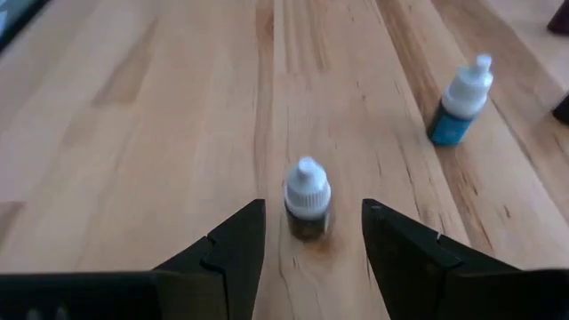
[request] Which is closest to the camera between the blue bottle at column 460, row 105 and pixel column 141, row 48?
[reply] The blue bottle at column 460, row 105 sits closer.
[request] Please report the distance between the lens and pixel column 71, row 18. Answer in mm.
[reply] Roughly 271 mm.
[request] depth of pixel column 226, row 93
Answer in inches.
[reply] I'd estimate 7.6 in.
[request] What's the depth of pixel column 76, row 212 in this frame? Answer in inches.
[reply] Looks like 5.8 in.
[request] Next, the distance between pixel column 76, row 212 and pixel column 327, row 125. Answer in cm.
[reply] About 14.2 cm apart.
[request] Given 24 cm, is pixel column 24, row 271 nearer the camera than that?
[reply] Yes
